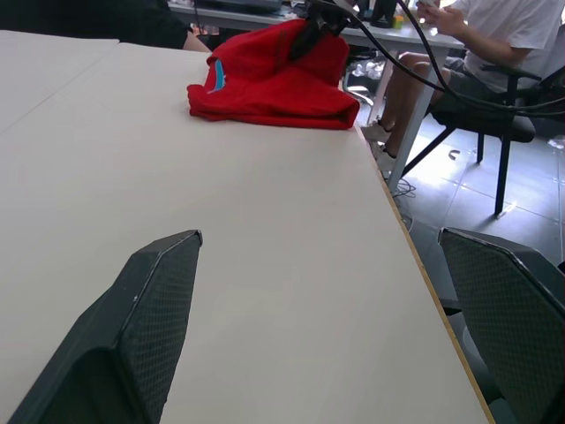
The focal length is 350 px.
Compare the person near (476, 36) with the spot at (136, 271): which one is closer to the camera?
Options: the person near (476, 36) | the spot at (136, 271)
the spot at (136, 271)
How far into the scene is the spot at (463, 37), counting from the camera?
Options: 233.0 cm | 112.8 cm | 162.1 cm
112.8 cm
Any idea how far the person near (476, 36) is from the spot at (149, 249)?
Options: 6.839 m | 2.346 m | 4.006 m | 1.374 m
1.374 m
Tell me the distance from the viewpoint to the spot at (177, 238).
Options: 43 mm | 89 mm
89 mm
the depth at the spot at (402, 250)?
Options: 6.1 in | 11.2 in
11.2 in
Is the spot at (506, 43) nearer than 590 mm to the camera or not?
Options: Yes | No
No
